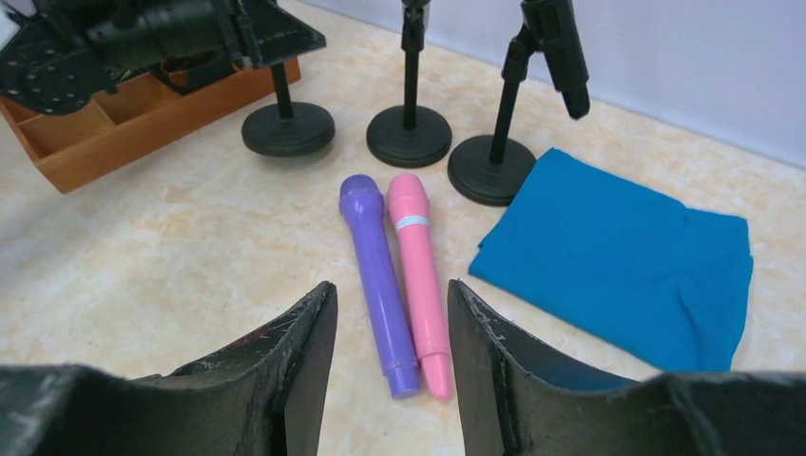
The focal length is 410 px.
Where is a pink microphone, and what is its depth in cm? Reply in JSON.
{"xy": [418, 276], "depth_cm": 38.6}
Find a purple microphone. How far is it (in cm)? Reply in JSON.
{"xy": [375, 276], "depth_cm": 38.6}
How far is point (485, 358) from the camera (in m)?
0.09
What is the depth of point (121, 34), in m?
0.34
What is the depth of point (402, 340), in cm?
35.3
